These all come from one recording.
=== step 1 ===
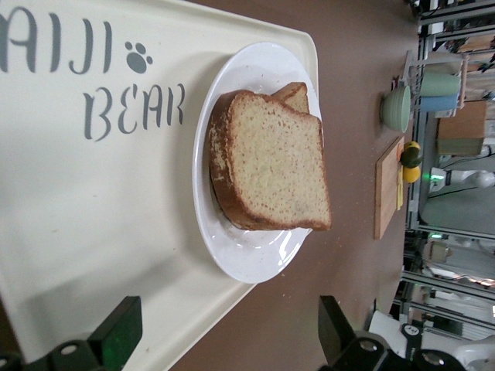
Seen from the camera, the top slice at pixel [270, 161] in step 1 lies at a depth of 233 mm.
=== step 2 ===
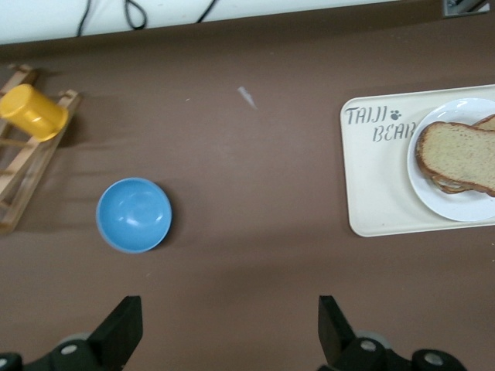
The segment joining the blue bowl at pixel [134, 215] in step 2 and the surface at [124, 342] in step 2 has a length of 474 mm.
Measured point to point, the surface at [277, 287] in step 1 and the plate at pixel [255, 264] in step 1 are 118 mm apart.
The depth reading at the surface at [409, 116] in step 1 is 811 mm.
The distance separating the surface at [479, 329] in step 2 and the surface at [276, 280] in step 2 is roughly 401 mm.
